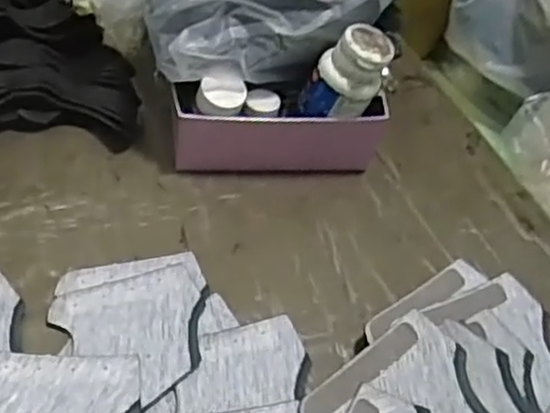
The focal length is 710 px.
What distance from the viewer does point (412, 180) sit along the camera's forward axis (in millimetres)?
619

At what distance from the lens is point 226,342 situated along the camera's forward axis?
0.48 meters

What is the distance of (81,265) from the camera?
1.662ft

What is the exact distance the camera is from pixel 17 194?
1.764 feet

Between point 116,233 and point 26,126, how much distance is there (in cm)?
14.3

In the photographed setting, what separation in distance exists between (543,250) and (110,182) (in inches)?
13.59

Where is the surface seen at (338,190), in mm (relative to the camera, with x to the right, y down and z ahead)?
(51, -12, 604)

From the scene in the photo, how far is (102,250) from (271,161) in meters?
0.16

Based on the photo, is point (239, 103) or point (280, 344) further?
point (239, 103)

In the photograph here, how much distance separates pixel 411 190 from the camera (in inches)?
24.09

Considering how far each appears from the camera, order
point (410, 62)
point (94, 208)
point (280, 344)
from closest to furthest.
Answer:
1. point (280, 344)
2. point (94, 208)
3. point (410, 62)

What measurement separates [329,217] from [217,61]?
0.494ft

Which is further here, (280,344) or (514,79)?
(514,79)

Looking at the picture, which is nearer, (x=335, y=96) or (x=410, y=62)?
(x=335, y=96)

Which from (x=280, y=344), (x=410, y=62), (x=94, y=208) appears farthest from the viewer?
(x=410, y=62)

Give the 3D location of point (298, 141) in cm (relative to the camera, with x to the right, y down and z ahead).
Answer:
(1.7, -5.2, 59.6)

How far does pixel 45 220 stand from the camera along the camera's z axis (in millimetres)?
527

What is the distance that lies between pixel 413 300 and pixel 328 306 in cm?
5.8

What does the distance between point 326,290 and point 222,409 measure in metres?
0.13

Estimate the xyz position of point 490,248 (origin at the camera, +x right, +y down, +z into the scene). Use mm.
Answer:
(165, 34, 582)

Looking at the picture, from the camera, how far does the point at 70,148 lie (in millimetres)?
584

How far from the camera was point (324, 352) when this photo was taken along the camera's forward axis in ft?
1.61

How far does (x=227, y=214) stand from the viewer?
0.56 meters
